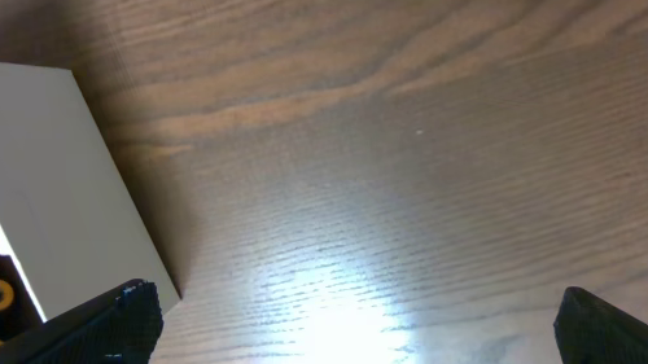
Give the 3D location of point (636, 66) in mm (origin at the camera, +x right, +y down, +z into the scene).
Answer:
(195, -71, 244)

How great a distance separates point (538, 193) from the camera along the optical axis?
26.7cm

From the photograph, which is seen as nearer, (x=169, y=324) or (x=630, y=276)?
(x=630, y=276)

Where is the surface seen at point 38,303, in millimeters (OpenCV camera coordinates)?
(-140, 60, 218)

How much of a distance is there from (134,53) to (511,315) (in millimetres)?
318

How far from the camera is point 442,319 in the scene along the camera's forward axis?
293 mm

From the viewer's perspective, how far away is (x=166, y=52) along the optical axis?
0.963 feet

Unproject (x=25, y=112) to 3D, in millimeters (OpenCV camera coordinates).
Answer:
(-175, -41, 256)

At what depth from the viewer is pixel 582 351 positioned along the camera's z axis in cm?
8.3

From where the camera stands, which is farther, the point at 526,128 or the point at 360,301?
the point at 360,301

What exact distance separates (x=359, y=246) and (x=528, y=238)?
0.113m

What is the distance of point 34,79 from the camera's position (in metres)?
0.272

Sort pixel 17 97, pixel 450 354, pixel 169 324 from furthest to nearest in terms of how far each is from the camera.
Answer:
1. pixel 169 324
2. pixel 450 354
3. pixel 17 97

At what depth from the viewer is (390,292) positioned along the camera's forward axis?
0.296 metres

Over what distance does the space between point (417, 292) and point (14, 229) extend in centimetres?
23.7

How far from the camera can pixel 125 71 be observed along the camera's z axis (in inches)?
11.85

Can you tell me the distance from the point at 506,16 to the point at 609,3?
6.2 centimetres

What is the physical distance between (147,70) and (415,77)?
0.185 metres

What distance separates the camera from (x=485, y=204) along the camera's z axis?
0.274 meters

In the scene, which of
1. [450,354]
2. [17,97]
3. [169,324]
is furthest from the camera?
[169,324]

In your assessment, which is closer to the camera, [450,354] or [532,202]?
[532,202]

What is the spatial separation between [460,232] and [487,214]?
0.022 meters

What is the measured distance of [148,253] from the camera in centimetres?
30.7
